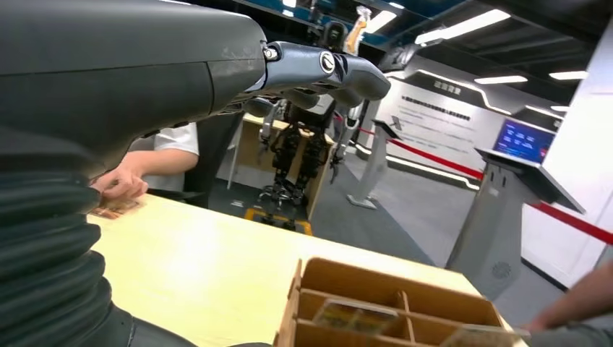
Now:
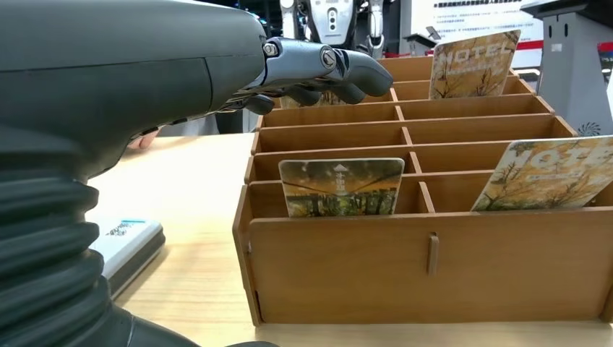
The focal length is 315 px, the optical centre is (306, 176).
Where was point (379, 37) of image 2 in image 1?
[354, 120]
